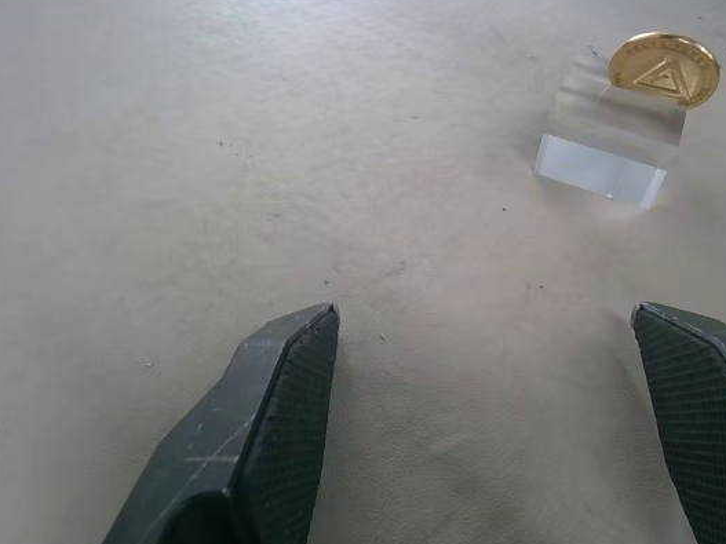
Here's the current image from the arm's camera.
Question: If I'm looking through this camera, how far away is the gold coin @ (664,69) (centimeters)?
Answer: 12.5 cm

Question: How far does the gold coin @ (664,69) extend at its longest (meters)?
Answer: 0.024 m

